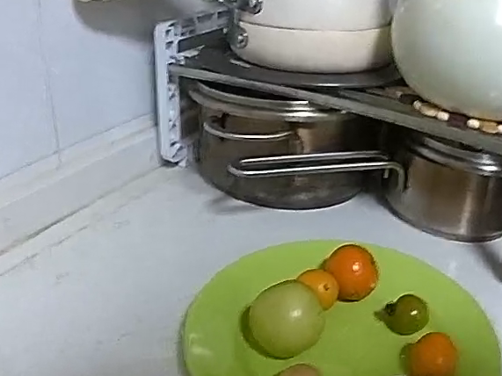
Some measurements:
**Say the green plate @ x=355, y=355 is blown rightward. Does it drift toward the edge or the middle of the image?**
the edge

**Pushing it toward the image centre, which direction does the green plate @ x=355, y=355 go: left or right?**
left

